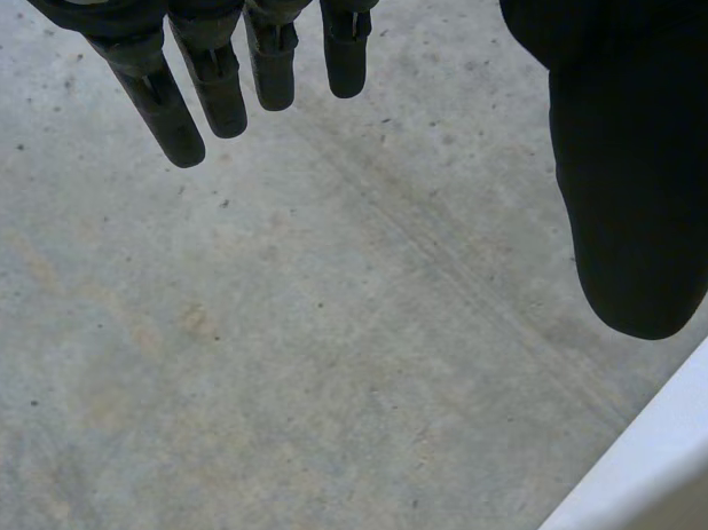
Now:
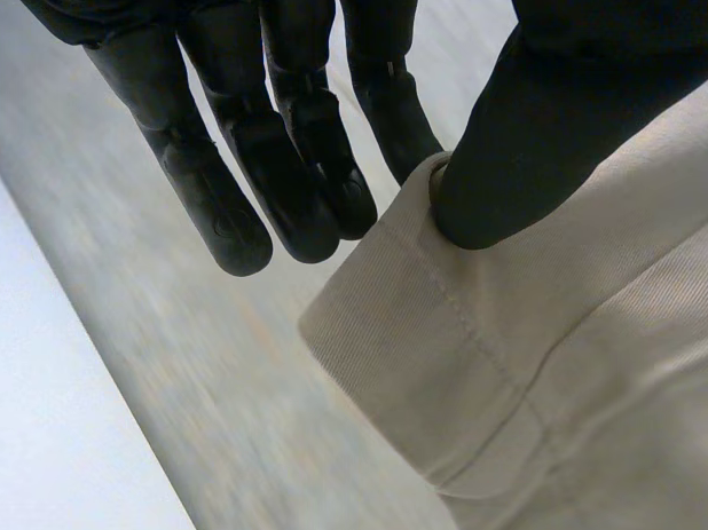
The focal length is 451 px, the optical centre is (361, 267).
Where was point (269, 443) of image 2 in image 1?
[53, 395]
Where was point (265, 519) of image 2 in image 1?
[49, 489]
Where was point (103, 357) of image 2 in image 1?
out of view
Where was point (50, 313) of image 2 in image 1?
out of view
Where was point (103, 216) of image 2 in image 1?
out of view
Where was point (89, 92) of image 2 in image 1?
out of view
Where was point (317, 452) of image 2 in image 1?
[112, 397]
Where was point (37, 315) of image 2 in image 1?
out of view
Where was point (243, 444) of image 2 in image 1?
[20, 402]
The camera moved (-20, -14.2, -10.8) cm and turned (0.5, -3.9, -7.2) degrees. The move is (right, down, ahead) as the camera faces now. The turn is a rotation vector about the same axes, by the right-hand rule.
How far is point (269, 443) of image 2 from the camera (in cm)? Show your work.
In image 1: (53, 395)
Lens distortion: small
Corrected for the turn = (53, 395) rotated by (-0.5, 3.9, 7.2) degrees = (82, 357)
Disparity in x = 82 - 269 = -187 px
Pixels from centre = 82 - 361 = -279 px
Depth = (focal length × move right - pixels from centre × move ahead) / disparity = (451 × (-20) - (-279) × (-10.8)) / (-187) = (-9020 - 3013.2) / (-187) = -12033.2 / (-187) = 64.3 cm
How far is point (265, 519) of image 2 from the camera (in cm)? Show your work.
In image 1: (49, 489)
Lens distortion: small
Corrected for the turn = (49, 489) rotated by (-0.5, 3.9, 7.2) degrees = (67, 446)
Disparity in x = 67 - 265 = -198 px
Pixels from centre = 67 - 361 = -294 px
Depth = (focal length × move right - pixels from centre × move ahead) / disparity = (451 × (-20) - (-294) × (-10.8)) / (-198) = (-9020 - 3175.2) / (-198) = -12195.2 / (-198) = 61.6 cm
